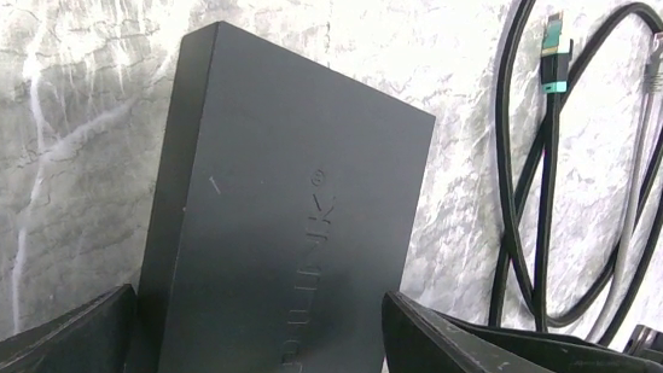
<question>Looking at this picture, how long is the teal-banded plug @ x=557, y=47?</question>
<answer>4.3 cm.</answer>
